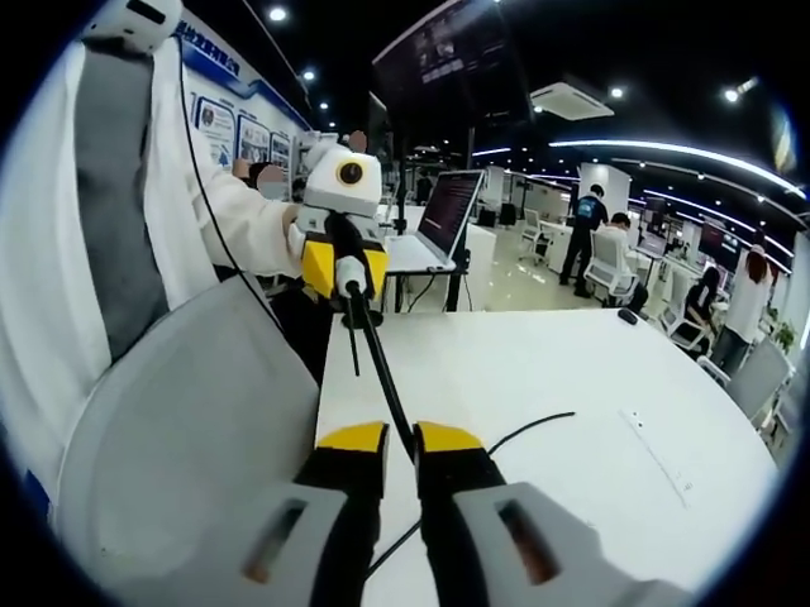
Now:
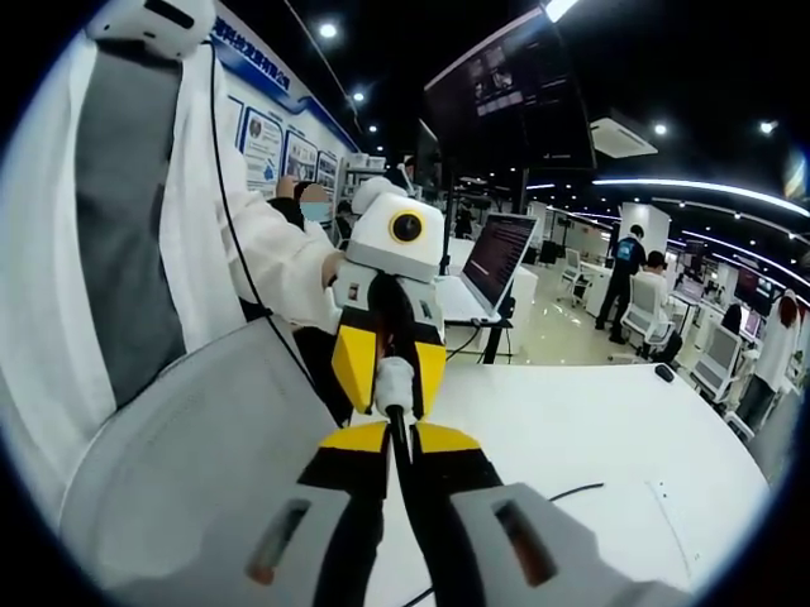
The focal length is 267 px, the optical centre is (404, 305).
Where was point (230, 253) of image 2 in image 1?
[202, 220]
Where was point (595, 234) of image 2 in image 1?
[554, 195]
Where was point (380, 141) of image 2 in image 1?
[332, 117]
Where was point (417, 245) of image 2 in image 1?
[360, 187]
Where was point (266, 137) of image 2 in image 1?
[218, 124]
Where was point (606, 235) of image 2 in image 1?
[566, 196]
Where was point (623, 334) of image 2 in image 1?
[587, 288]
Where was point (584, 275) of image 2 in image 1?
[544, 233]
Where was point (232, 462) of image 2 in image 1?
[218, 411]
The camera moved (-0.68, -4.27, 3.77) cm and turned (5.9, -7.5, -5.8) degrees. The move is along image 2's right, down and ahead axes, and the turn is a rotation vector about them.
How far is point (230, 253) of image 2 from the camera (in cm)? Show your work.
In image 1: (202, 220)
Lens distortion: too large to triangulate
Depth by eye: about 29.3 cm
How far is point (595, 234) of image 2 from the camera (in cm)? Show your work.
In image 1: (554, 195)
Lens distortion: too large to triangulate
Depth by eye: about 459.0 cm
